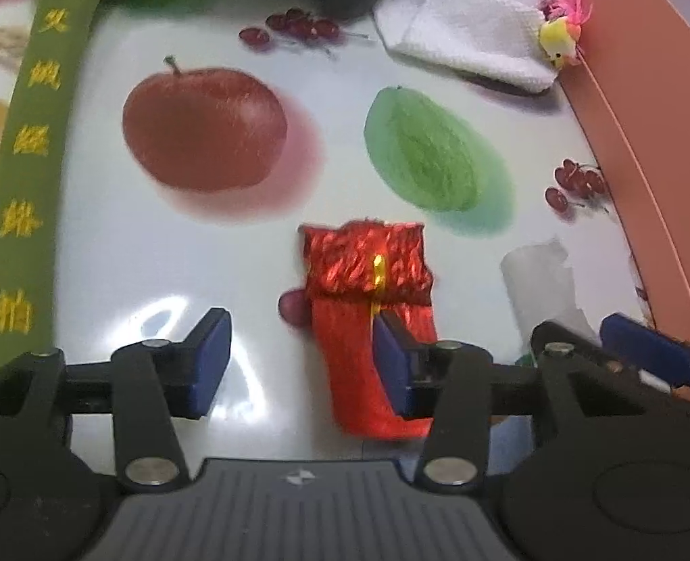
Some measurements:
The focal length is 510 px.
> Which one is closer up, the surface at (x=491, y=379) or the surface at (x=676, y=63)?
surface at (x=491, y=379)
> Which one is closer up, the surface at (x=604, y=217) or the surface at (x=219, y=267)?
surface at (x=219, y=267)
> Which one is closer up, the surface at (x=67, y=135) or the surface at (x=346, y=86)?
surface at (x=67, y=135)
> Estimate the camera's range to the surface at (x=276, y=397). (Unit: centimeters) Number only.
19.3
